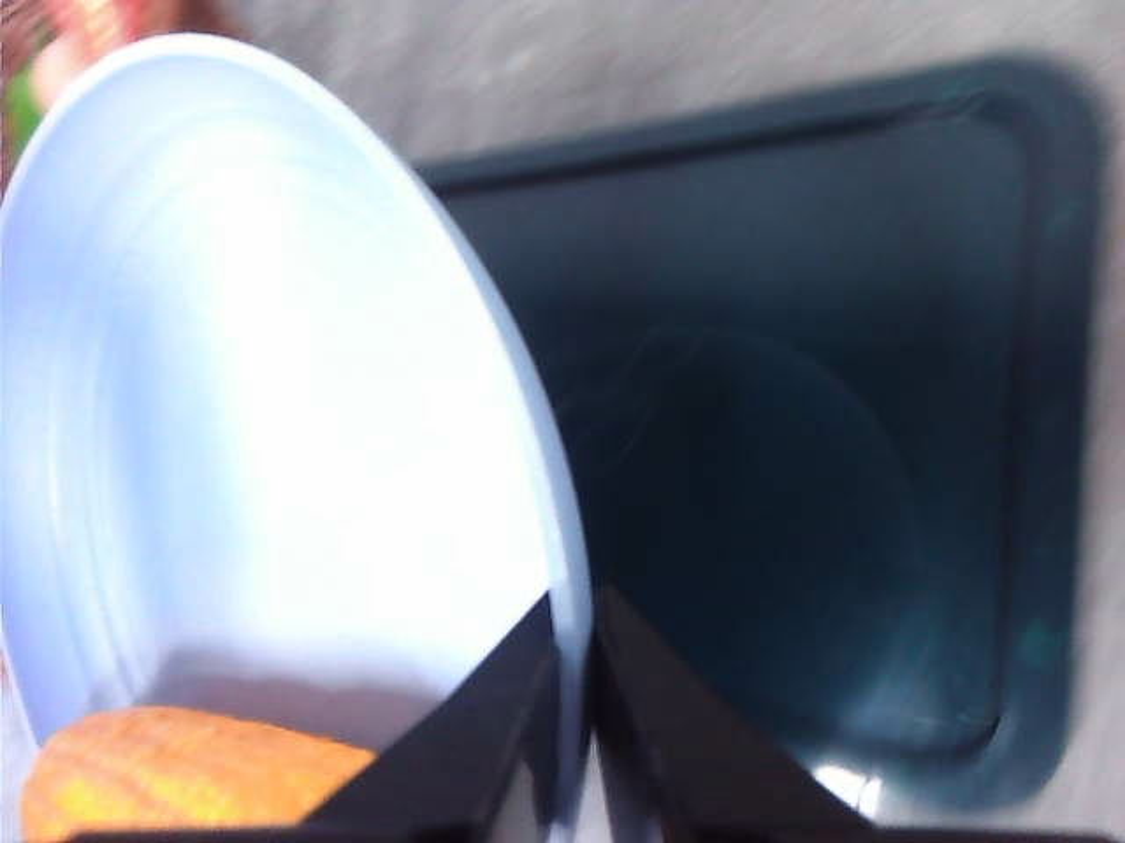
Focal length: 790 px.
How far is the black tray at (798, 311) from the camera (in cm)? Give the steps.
Real size: about 16.8 cm
Edge pixels: (752, 109), (879, 775)
Apparent size = sqrt((879 - 752)^2 + (775 - 109)^2) = 678 px
Distance = focal length * real size / apparent size = 790 * 16.8 / 678 = 19.6 cm
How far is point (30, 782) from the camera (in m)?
0.176
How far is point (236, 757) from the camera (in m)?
0.145
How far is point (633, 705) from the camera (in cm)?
8.4
